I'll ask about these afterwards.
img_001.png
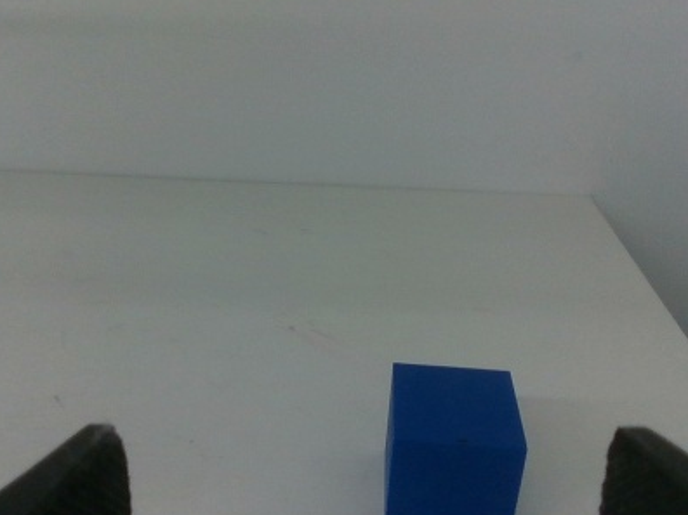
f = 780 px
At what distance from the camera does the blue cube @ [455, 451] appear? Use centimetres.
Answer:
28.7 cm
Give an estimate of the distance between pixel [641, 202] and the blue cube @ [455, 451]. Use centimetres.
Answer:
44.3 cm
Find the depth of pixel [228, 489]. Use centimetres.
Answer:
33.0 cm
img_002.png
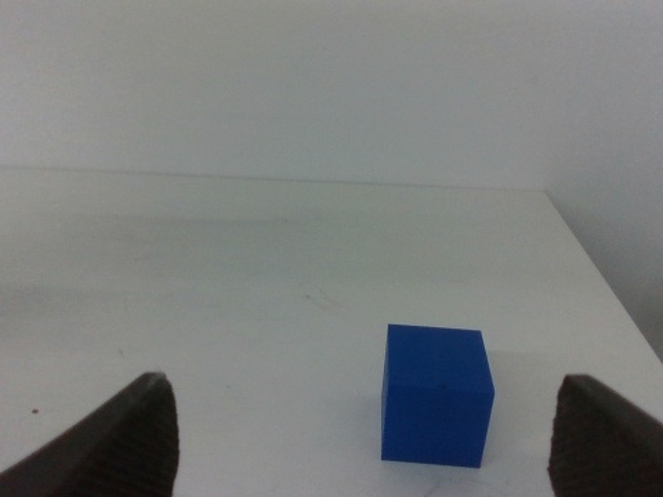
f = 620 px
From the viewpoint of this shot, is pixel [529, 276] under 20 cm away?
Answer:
no
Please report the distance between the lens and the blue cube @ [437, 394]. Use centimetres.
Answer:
28.6 cm
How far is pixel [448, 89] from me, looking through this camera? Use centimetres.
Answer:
60.6 cm
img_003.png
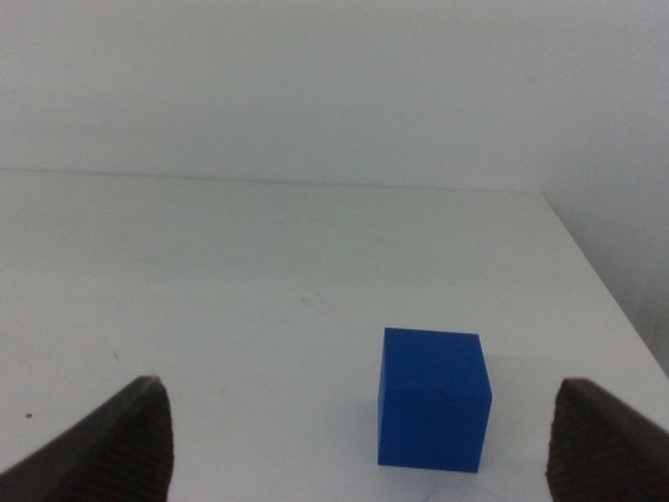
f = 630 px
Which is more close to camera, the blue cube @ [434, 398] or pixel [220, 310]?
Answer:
the blue cube @ [434, 398]
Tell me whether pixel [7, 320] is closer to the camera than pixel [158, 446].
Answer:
no
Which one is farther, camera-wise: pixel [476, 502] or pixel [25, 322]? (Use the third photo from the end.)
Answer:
pixel [25, 322]
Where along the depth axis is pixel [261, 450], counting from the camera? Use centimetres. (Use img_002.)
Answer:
31.7 cm
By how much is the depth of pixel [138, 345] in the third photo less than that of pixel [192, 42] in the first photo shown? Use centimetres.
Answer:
20.8 cm
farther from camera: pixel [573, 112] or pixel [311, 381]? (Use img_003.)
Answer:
pixel [573, 112]
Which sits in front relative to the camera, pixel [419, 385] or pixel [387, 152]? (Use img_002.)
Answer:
pixel [419, 385]
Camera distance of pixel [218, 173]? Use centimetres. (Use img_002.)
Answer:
64.9 cm
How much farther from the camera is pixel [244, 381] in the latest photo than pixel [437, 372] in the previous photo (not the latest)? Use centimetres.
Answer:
7.0 cm
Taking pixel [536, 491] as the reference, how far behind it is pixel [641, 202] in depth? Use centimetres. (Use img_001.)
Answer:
32.0 cm
